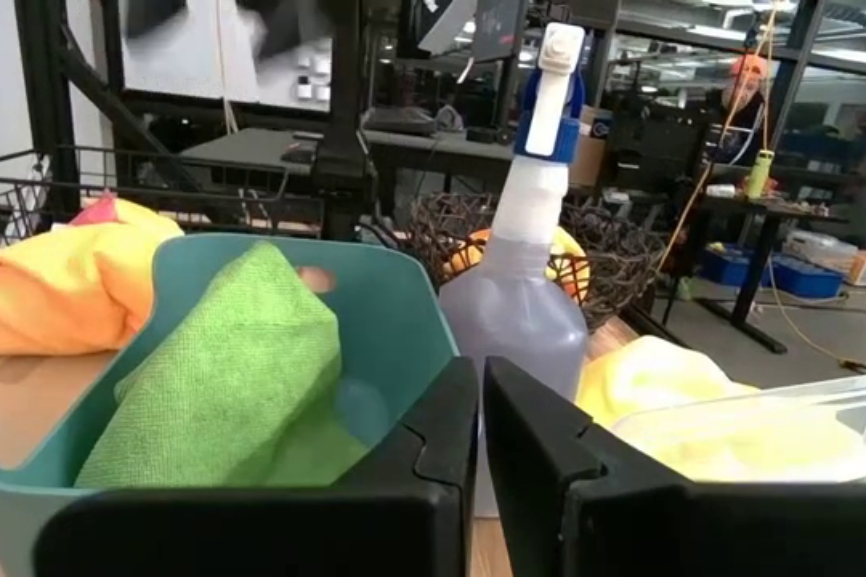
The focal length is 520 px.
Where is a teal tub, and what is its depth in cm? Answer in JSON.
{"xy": [396, 337], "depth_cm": 39.0}
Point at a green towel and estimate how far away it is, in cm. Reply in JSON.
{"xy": [225, 422], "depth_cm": 24.6}
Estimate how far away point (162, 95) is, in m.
3.173
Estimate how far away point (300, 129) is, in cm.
341.9
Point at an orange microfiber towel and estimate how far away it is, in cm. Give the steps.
Location: (50, 297)
Edge pixels: (30, 238), (73, 353)
Apparent size = √((73 − 30)² + (353 − 238)²) = 123 px
Physical size ≈ 9.7 cm
Distance from the camera = focal length × physical size ÷ apparent size = 520 × 9.7 ÷ 123 = 41.0 cm
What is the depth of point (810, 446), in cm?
20.9
